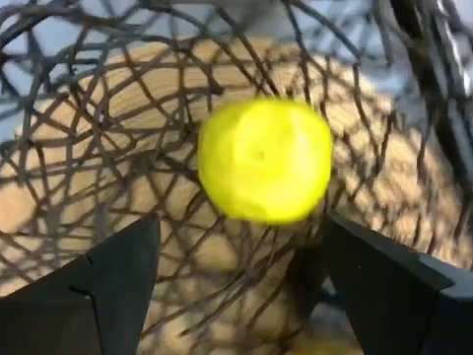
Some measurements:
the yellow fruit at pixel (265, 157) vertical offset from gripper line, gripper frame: 0.010 metres up
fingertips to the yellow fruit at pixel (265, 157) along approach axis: 0.049 metres
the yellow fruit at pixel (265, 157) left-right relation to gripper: Right
